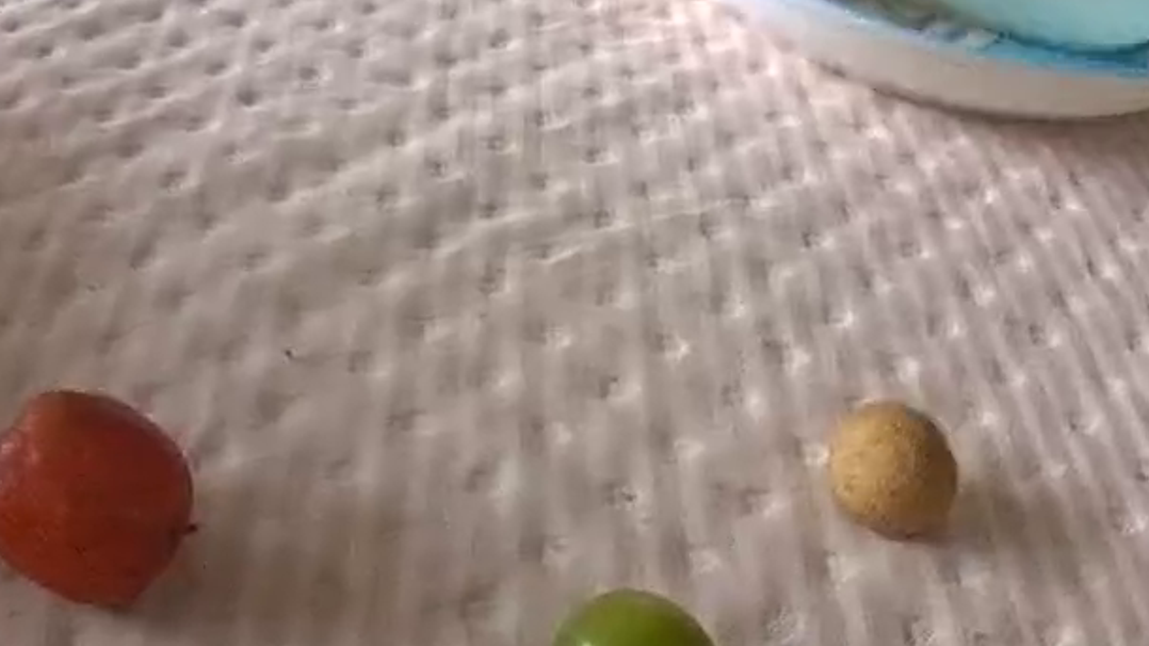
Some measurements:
If the red fruit located at (87,488) tows the small tan round fruit located at (893,471) behind it, which way is the pair heading in the image, left or right? Answer: Left.
To give the red fruit located at (87,488) more sideways clearance from the small tan round fruit located at (893,471), which way should the red fruit located at (87,488) be slid in the image, left or right? Answer: Left.
